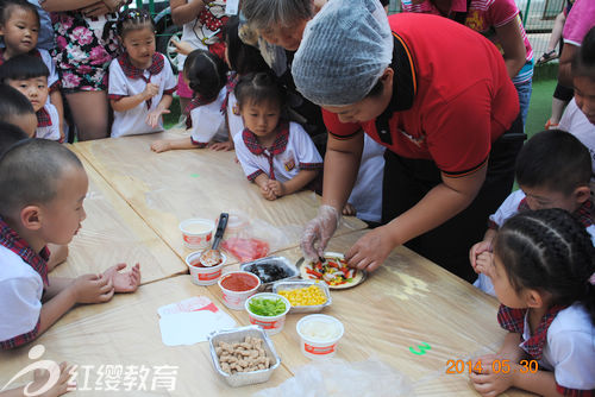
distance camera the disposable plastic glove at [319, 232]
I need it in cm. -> 183.7 centimetres
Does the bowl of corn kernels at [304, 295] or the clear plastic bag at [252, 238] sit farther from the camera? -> the clear plastic bag
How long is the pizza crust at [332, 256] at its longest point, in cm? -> 15.7 centimetres
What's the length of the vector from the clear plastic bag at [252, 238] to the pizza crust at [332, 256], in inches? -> 9.5 inches
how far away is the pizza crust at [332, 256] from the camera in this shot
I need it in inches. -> 70.3 inches
